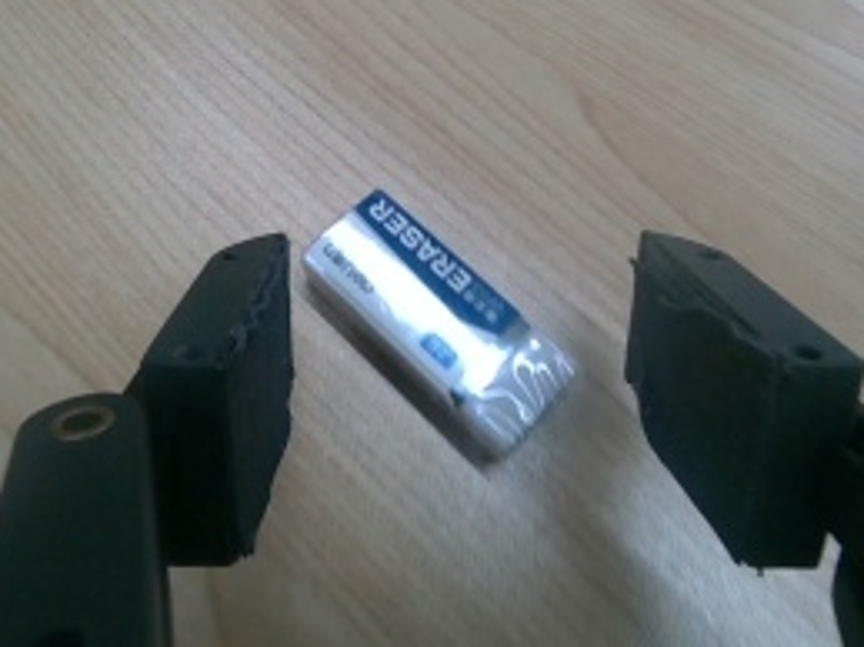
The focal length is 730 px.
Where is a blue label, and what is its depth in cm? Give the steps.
Position in the image: (448, 275)
Edge pixels: (361, 201), (504, 326)
Size in pixels = sqrt((504 - 361)^2 + (326 - 201)^2) = 190 px
Physical size: about 3.0 cm
Distance from the camera = focal length * physical size / size in pixels = 730 * 3.0 / 190 = 11.5 cm
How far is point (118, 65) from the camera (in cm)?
14.1
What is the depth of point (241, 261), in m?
0.086
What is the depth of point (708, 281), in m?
0.079
